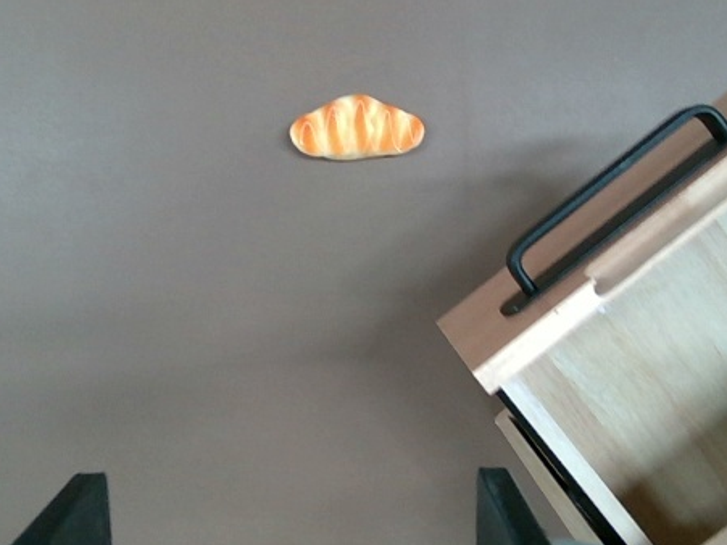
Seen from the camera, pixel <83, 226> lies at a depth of 64.6 cm.
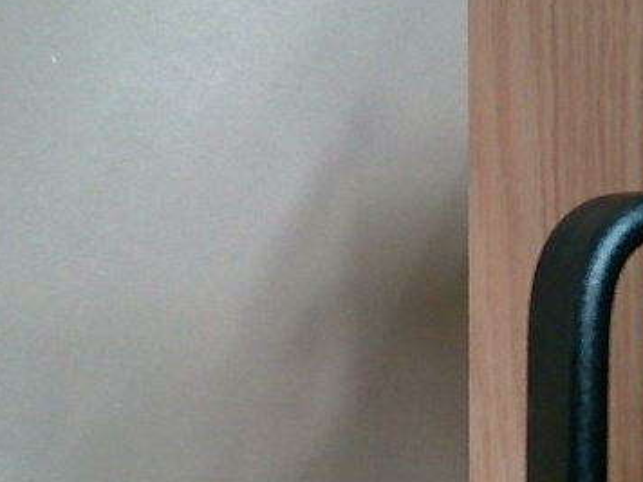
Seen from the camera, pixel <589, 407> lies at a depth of 9.6 cm.
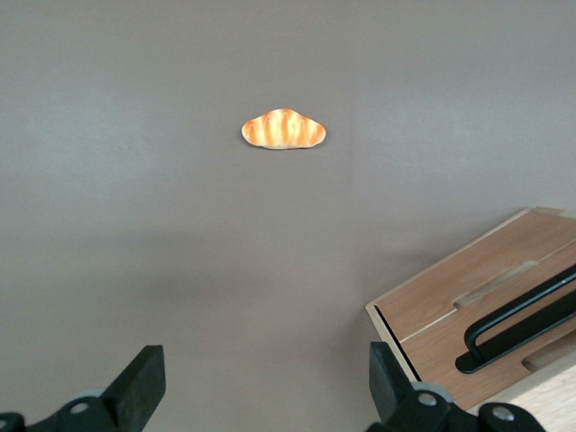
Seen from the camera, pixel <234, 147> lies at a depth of 59.0 cm.
